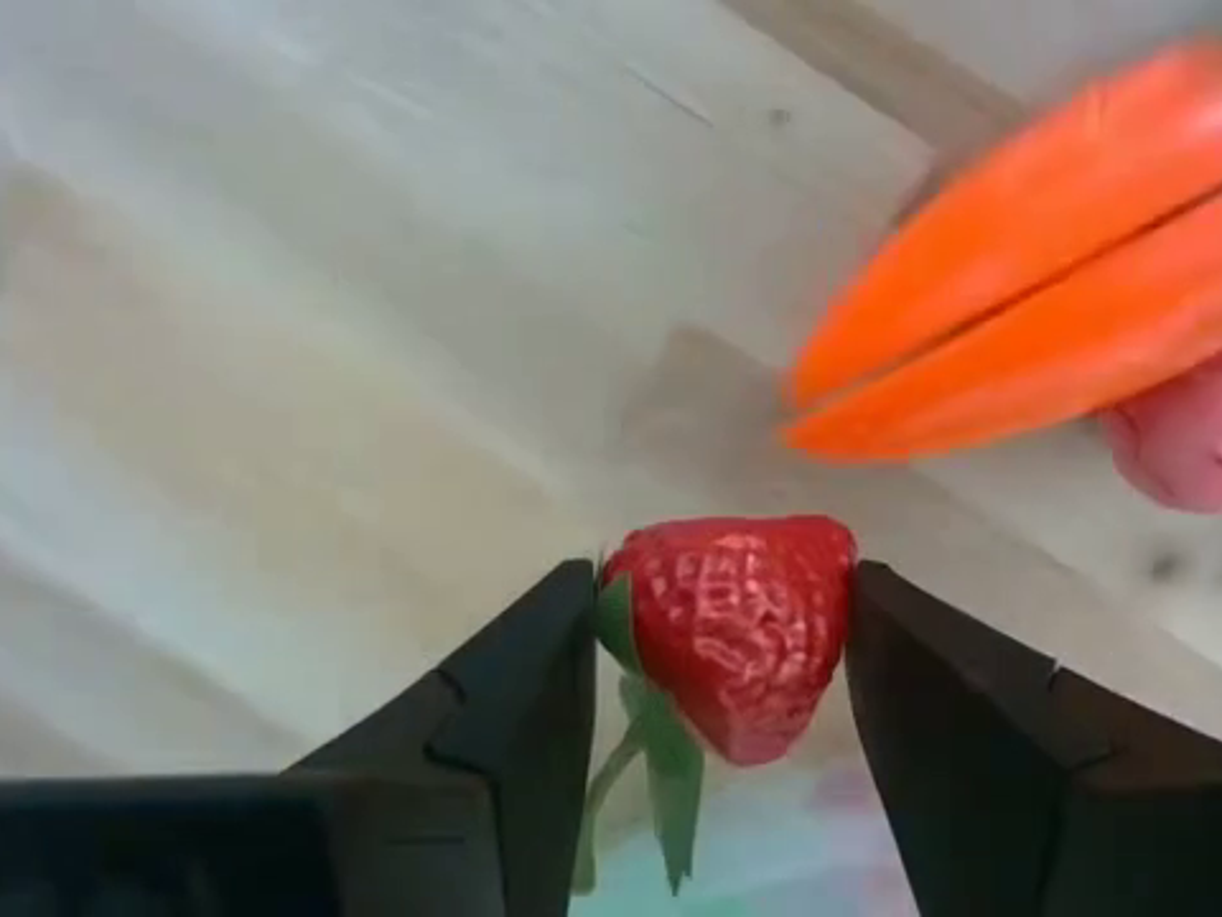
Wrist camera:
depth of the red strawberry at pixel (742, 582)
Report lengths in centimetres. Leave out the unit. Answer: 10
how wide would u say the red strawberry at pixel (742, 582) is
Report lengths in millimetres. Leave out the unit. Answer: 25
